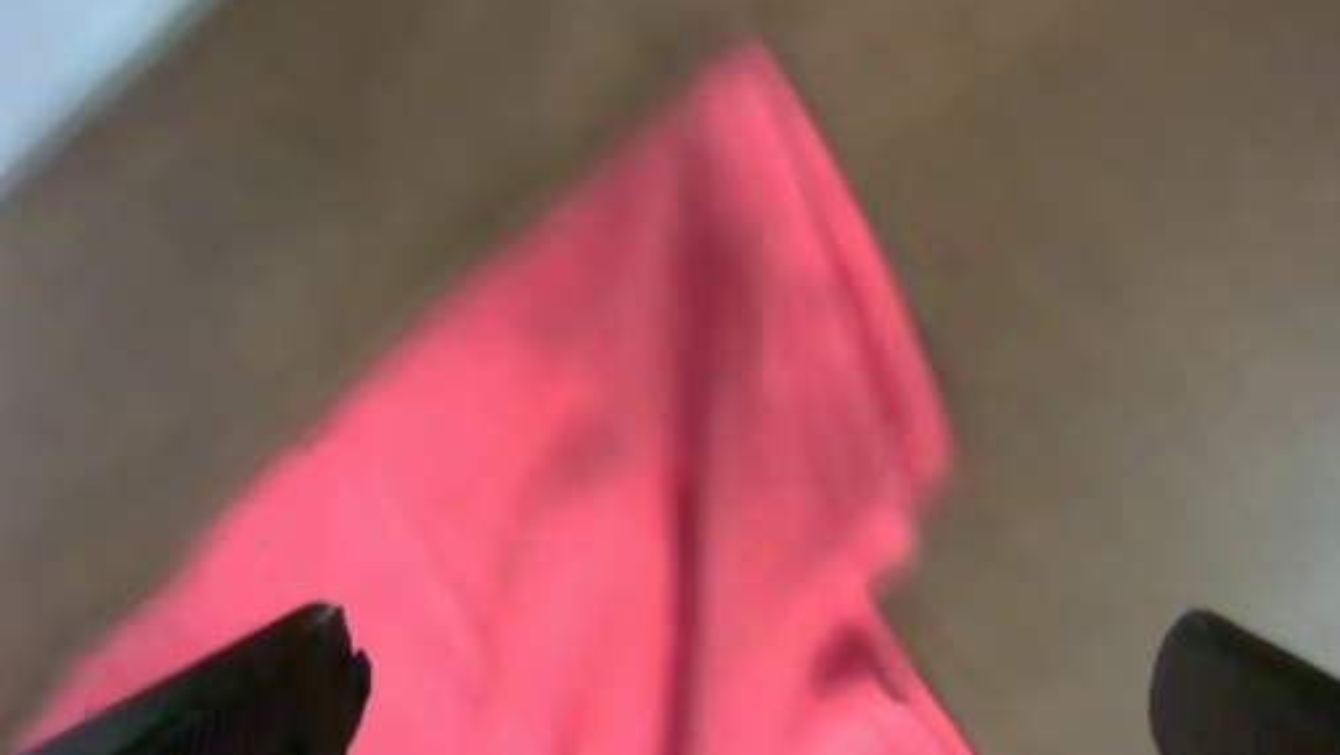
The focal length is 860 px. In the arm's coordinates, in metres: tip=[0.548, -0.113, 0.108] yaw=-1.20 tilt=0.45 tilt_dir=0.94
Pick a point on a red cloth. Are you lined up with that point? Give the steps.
Red cloth: pixel (594, 502)
Where the gripper would land: (876, 461)
Gap right in the picture ≈ -0.071 m
Gap up in the picture ≈ -0.015 m
Picture right, in the arm's axes = (cos(yaw), sin(yaw)) = (cos(-1.20), sin(-1.20)) = (0.362, -0.932)
Picture up, in the arm's axes = (-sin(yaw), cos(yaw)) = (0.932, 0.362)
Move = gap right * picture right + gap up * picture up = -0.071 * (0.362, -0.932) + (-0.015) * (0.932, 0.362) = (-0.040, 0.061) m
Target = tip + move = (0.548, -0.113) + (-0.040, 0.061) = (0.508, -0.052) m
Distance to move = sqrt((-0.040)^2 + 0.061^2) = 0.073 m
Lined up (within 0.02 m)? 0.073 >= 0.02, so no
